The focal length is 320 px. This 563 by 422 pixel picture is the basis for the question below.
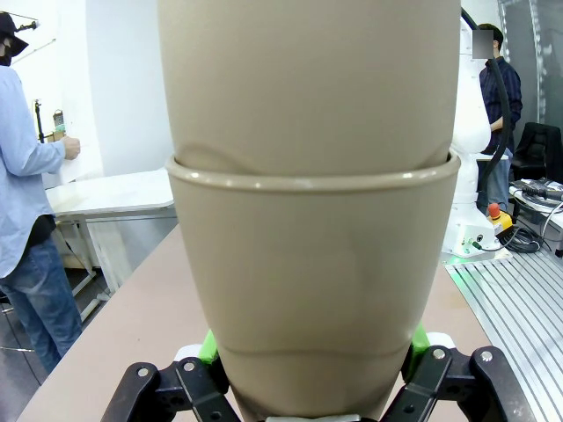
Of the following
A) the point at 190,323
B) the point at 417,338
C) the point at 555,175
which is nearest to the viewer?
the point at 417,338

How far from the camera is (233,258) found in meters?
0.067

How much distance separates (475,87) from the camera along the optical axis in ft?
2.036

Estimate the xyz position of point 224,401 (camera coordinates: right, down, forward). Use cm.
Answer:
(-1.6, 5.3, 8.0)

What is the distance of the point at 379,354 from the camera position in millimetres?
80

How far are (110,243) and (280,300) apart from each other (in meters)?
2.272

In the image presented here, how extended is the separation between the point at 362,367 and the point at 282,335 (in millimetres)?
27

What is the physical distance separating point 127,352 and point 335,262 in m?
0.435

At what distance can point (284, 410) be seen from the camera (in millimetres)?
88

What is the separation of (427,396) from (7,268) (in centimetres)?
104.7

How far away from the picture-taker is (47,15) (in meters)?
2.564

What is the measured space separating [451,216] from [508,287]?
250 millimetres

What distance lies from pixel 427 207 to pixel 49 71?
442.0 centimetres

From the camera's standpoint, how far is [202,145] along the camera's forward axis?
0.062 m

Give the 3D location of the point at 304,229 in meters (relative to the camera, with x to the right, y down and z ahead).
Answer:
(0.004, 0.003, 0.060)

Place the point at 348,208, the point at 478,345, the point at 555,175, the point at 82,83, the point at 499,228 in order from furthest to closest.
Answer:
the point at 555,175, the point at 82,83, the point at 499,228, the point at 478,345, the point at 348,208

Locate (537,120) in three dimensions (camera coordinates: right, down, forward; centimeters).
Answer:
(289.7, -108.4, 267.0)

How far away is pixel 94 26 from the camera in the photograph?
1535 millimetres

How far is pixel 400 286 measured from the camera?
2.74 inches

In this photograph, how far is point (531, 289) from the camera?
1.970 feet

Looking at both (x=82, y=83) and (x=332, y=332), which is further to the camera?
(x=82, y=83)

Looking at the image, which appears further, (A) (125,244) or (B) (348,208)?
(A) (125,244)

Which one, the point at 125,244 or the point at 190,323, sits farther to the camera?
the point at 125,244
